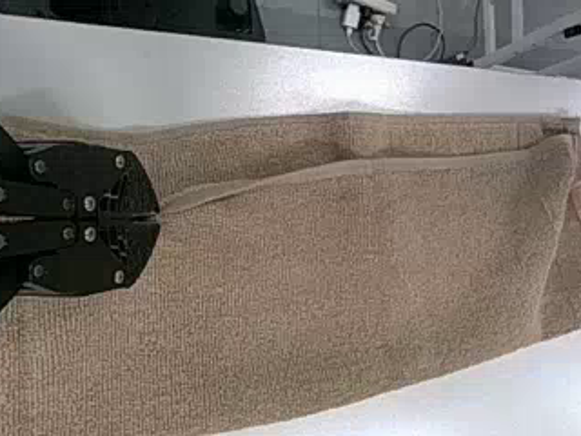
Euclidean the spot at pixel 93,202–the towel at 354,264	16 cm
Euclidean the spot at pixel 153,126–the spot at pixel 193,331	12 cm
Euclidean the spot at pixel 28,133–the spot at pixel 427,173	24 cm
